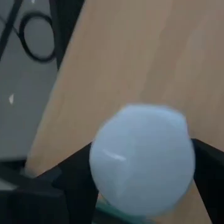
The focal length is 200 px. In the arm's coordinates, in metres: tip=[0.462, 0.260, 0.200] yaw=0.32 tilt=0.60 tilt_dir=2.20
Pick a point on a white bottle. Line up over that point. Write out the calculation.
White bottle: at (141, 158)
Where the gripper would land: (146, 148)
Error right in the picture: about 0.002 m
Error up in the picture: about -0.005 m
Picture right, in the arm's axes = (cos(yaw), sin(yaw)) = (cos(0.32), sin(0.32)) = (0.949, 0.315)
Picture up, in the arm's axes = (-sin(yaw), cos(yaw)) = (-0.315, 0.949)
Move = error right * picture right + error up * picture up = 0.002 * (0.949, 0.315) + (-0.005) * (-0.315, 0.949) = (0.003, -0.004) m
Goal = tip + move = (0.462, 0.260) + (0.003, -0.004) = (0.465, 0.256) m
Length of the move = sqrt(0.003^2 + (-0.004)^2) = 0.005 m
Lined up to begin with (within 0.02 m)? 0.005 < 0.02, so yes
